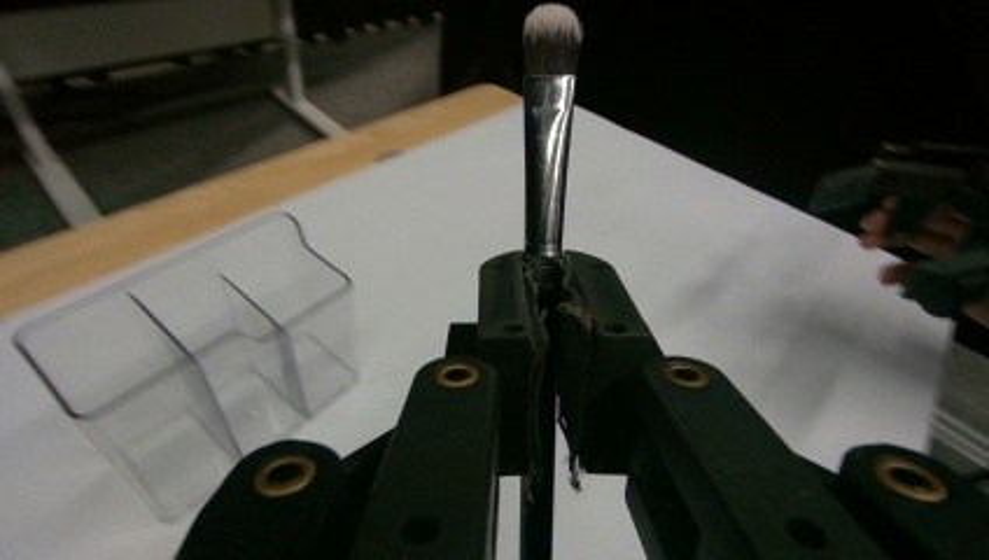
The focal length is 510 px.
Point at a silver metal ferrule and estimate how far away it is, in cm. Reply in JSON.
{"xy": [546, 89], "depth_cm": 9.0}
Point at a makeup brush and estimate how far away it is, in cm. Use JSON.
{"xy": [551, 33], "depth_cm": 8.8}
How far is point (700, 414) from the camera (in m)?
0.06
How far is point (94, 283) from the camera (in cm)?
35.9
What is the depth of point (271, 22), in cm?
161.1
